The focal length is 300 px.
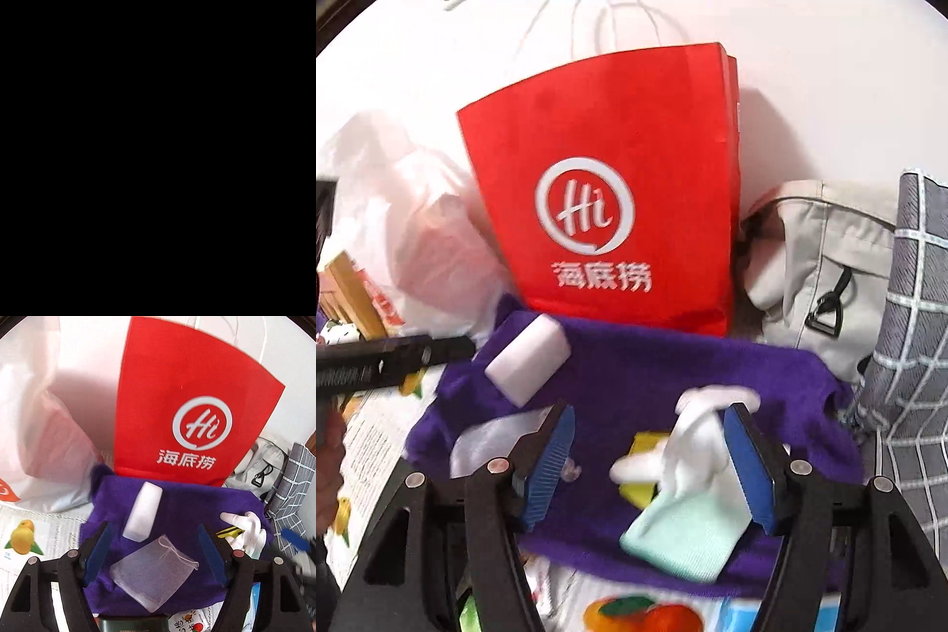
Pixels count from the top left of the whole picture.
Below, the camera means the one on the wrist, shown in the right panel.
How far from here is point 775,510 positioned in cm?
5.6

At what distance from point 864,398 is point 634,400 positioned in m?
0.195

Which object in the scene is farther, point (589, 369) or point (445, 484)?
point (589, 369)

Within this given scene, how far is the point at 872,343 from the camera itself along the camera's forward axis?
19.1cm

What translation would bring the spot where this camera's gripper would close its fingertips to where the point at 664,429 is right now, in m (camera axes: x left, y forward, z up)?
(-0.017, 0.107, -0.051)

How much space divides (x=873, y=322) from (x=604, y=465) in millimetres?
249

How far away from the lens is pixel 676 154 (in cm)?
17.8

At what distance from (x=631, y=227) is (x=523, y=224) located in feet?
0.348

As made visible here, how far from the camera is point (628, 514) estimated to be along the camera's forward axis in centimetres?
18.3

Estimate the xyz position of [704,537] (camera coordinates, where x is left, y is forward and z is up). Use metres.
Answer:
(-0.041, 0.139, -0.132)

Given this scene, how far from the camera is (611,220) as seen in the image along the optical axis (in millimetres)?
224

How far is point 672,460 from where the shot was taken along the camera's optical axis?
154mm

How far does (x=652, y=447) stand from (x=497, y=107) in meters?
0.296

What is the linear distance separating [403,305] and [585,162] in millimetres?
246

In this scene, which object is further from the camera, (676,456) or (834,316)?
(834,316)

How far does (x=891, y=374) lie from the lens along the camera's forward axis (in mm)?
143

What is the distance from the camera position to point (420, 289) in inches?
10.31

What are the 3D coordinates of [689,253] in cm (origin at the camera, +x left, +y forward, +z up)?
(-4.4, 22.4, 4.8)

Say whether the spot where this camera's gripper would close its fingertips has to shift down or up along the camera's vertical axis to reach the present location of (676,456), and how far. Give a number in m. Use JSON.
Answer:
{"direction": "down", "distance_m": 0.036}

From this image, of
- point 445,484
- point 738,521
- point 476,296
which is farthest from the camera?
point 476,296

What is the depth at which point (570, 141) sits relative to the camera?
0.623 ft

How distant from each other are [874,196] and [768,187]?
0.133 meters

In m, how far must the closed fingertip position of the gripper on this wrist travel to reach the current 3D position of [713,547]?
0.104

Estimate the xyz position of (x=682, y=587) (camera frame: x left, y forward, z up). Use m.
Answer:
(-0.027, 0.119, -0.158)

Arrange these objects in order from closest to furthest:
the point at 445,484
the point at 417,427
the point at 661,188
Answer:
the point at 445,484 < the point at 661,188 < the point at 417,427

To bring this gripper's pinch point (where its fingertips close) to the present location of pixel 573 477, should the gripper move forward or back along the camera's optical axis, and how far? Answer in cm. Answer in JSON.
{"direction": "forward", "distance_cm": 8.2}

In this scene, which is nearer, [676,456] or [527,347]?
[676,456]
